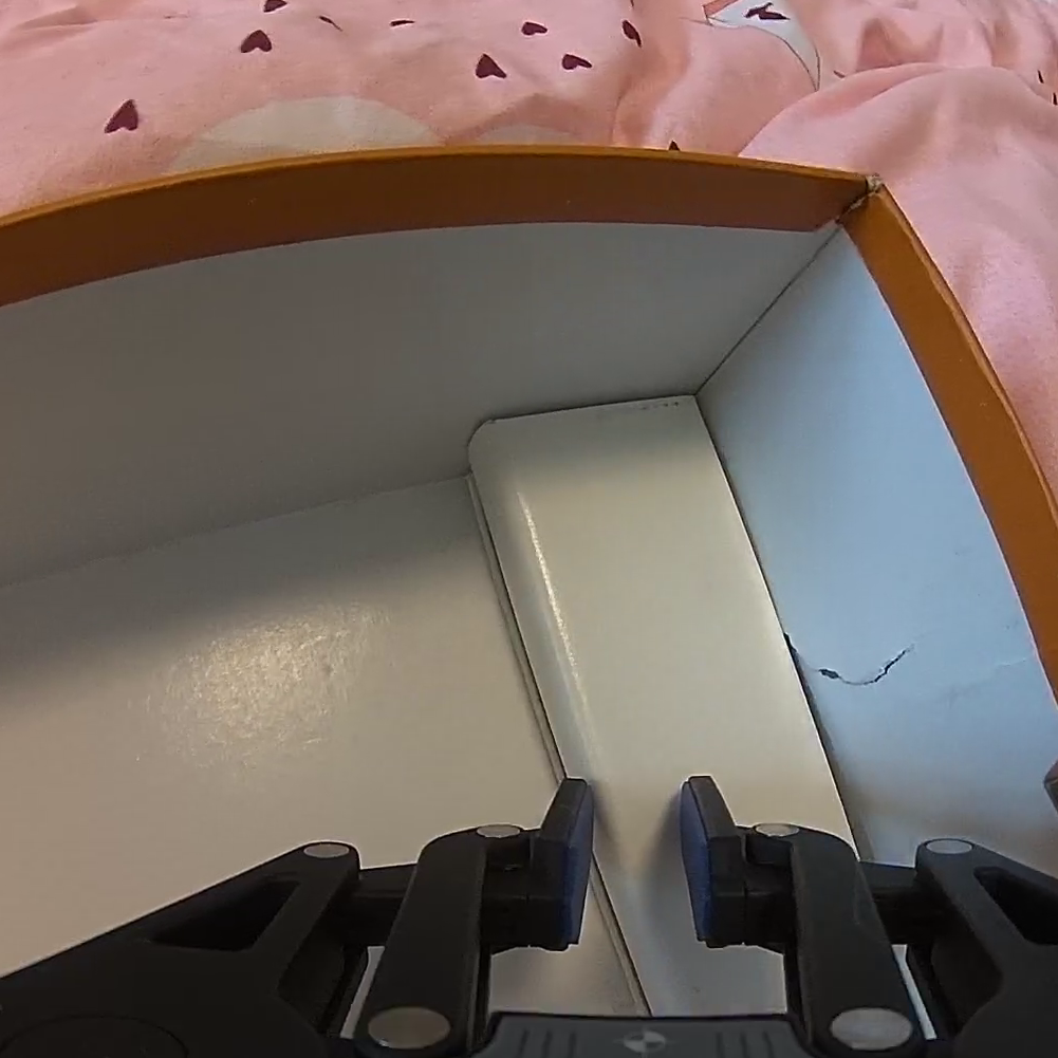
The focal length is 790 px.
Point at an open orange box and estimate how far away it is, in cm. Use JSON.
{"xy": [944, 328], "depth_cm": 13.7}
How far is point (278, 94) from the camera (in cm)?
16.9
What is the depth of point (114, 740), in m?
0.154
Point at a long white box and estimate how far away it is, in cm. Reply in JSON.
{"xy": [639, 625], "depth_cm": 18.2}
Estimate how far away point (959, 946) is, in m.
0.076
